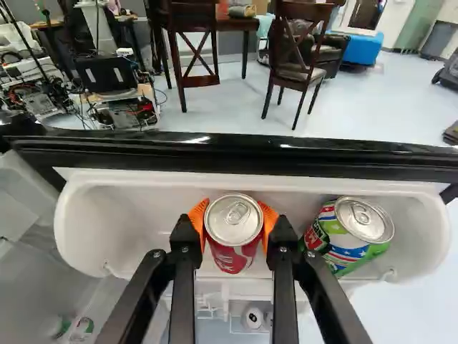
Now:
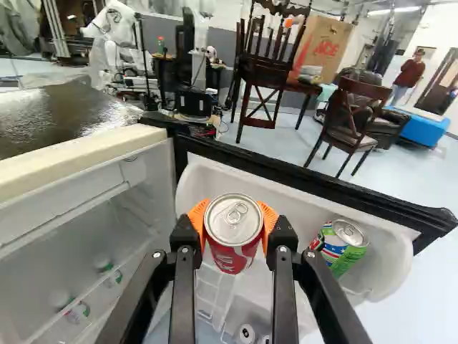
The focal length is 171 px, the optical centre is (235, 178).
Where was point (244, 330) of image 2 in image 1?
[251, 315]
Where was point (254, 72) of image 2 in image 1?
[171, 13]
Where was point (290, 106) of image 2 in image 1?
[230, 52]
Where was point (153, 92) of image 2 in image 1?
[52, 74]
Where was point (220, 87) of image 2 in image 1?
[139, 47]
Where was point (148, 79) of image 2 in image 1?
[38, 60]
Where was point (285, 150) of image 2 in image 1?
[238, 105]
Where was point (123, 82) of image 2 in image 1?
[6, 73]
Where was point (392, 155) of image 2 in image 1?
[339, 83]
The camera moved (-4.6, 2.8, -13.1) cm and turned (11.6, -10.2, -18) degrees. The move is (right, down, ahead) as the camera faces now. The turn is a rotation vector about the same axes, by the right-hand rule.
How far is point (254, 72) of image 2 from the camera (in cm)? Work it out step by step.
In image 1: (171, 13)
Lens distortion: too large to triangulate
Depth ~ 168.3 cm
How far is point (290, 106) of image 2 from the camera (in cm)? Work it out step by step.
In image 1: (230, 52)
Lens distortion: small
With the camera's turn undone = (230, 52) rotated by (-11.6, 10.2, 18) degrees = (290, 105)
Parallax in y = 105 - 106 = -1 px, too small to triangulate
Depth ~ 366.4 cm
